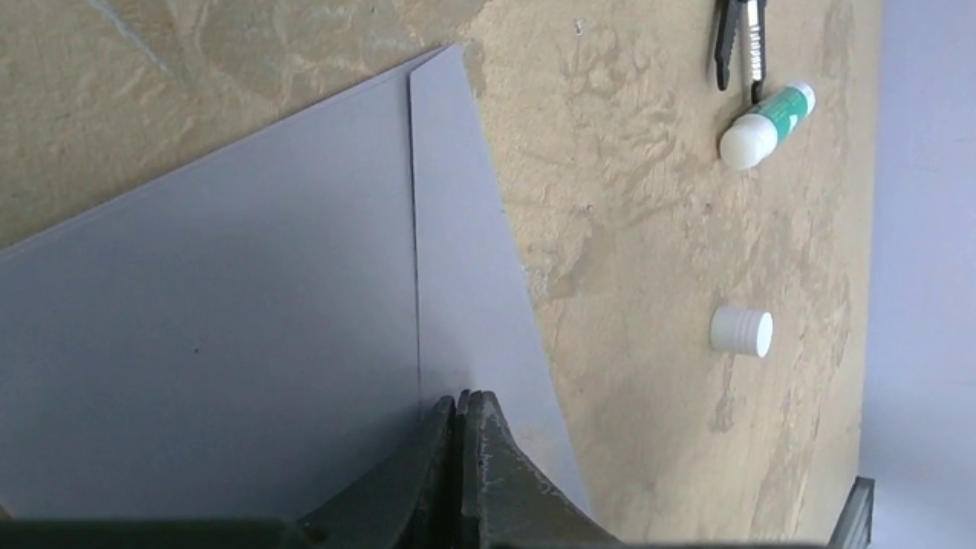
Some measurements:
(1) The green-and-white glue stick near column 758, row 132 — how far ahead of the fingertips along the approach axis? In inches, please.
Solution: 6 inches along the approach axis.
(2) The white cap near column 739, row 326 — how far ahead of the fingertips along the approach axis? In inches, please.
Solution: 4 inches along the approach axis.
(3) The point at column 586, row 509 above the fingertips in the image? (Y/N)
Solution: N.
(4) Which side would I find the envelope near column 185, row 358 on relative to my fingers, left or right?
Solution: Left.
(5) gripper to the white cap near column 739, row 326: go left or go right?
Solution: Right for the white cap near column 739, row 326.
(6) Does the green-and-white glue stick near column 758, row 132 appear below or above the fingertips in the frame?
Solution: In the frame, the green-and-white glue stick near column 758, row 132 is above the fingertips.
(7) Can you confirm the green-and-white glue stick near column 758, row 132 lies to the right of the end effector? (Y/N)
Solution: Y
